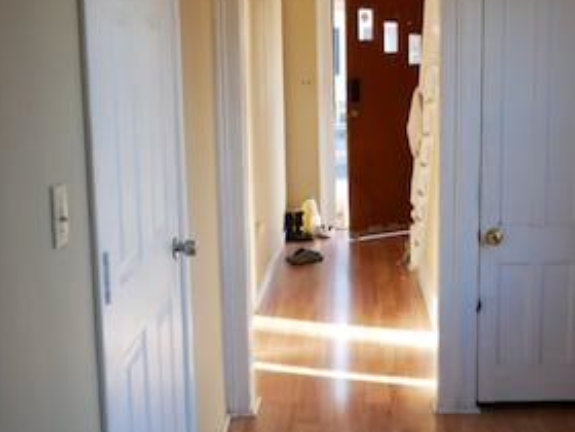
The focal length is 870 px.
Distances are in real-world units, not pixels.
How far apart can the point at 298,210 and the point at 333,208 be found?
1.26ft

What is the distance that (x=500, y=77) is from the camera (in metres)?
3.33

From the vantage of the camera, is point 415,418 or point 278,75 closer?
point 415,418

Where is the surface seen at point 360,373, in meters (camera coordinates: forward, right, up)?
(4.06, 0.34, -0.73)

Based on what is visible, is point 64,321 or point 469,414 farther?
point 469,414

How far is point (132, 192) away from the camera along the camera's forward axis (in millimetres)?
2129

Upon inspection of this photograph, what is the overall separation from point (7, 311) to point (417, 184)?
4441 mm

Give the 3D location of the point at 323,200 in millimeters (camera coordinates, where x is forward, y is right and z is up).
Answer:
(7219, 307, 128)

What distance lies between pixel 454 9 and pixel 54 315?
2237mm

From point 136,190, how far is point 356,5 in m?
5.00

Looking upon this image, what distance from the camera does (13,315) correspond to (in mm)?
1362

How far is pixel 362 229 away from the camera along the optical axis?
7.10 m

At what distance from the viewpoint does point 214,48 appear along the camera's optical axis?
3337mm

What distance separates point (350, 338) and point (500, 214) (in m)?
1.40

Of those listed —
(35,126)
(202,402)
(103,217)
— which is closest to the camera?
(35,126)

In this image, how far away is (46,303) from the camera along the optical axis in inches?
60.1

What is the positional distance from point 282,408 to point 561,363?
1195 mm

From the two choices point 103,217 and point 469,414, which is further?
point 469,414

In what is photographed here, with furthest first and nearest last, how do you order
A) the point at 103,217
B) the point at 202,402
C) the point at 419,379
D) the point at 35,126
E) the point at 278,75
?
the point at 278,75 → the point at 419,379 → the point at 202,402 → the point at 103,217 → the point at 35,126

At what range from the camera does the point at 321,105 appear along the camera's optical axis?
702 cm

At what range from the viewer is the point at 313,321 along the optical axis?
4857 mm

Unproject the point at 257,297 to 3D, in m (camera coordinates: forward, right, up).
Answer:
(5.27, -0.17, -0.48)

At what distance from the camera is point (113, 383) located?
1.97 meters
